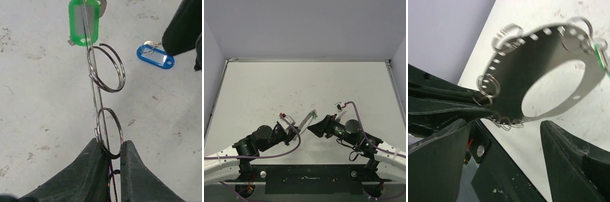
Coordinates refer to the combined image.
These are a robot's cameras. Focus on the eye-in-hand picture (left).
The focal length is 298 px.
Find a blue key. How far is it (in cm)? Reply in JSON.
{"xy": [155, 57], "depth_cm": 37.2}
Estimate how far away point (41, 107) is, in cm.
33.4
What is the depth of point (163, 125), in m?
0.333
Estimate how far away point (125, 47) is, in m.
0.378
